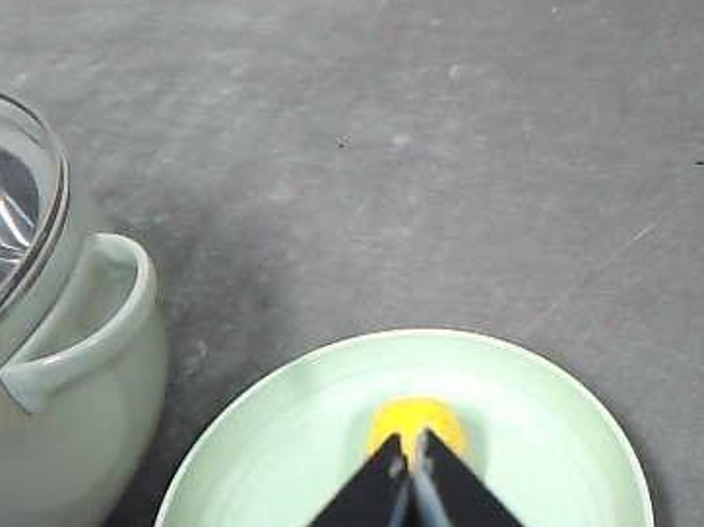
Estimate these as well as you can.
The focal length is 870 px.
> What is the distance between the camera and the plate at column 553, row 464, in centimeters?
Roughly 37.0 cm.
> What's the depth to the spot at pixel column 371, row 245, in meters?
Roughly 0.503 m.
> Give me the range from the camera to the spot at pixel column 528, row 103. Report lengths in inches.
Roughly 22.6 in.
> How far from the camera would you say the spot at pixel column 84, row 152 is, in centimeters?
Roughly 62.8 cm.
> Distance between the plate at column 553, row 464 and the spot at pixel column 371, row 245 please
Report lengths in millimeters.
Roughly 181 mm.
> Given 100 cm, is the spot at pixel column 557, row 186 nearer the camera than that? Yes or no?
Yes.
